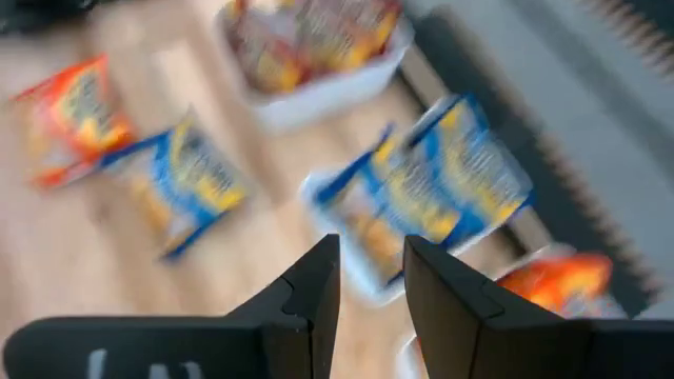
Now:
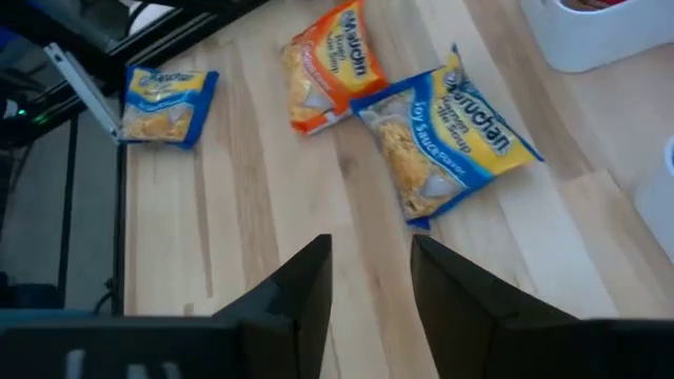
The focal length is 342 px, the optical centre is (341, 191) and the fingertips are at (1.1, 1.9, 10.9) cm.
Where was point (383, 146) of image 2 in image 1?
[132, 196]
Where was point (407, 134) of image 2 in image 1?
[151, 184]
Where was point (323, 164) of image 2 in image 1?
[72, 217]
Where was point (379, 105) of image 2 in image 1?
[126, 160]
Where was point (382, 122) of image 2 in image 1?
[129, 175]
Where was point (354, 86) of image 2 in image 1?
[99, 143]
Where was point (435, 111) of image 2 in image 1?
[175, 163]
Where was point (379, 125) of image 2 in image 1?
[127, 178]
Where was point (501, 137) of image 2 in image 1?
[227, 181]
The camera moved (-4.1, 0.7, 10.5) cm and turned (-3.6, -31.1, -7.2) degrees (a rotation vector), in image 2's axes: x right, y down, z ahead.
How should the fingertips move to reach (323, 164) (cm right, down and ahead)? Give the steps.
In image 1: (72, 217)
Lens distortion: small, but the parallax is too slight for a reliable depth
Depth by eye ≈ 36.7 cm
Right of the camera = (x - centre x) · depth / focal length = (323 - 341) · 36.7 / 342 = -1.9 cm
Down from the camera = (y - centre y) · depth / focal length = (164 - 191) · 36.7 / 342 = -2.9 cm
Offset = (right, down, depth) - fingertips = (-1.9, -2.9, 36.7) - (1.1, 1.9, 10.9) = (-3.0, -4.8, 25.8) cm
Between the fingers? no
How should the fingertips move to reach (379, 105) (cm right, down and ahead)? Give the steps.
In image 1: (126, 160)
Lens distortion: small, but the parallax is too slight for a reliable depth
Depth by eye ≈ 32.4 cm
Right of the camera = (x - centre x) · depth / focal length = (379 - 341) · 32.4 / 342 = 3.6 cm
Down from the camera = (y - centre y) · depth / focal length = (105 - 191) · 32.4 / 342 = -8.1 cm
Offset = (right, down, depth) - fingertips = (3.6, -8.1, 32.4) - (1.1, 1.9, 10.9) = (2.5, -10.0, 21.5) cm
Between the fingers? no
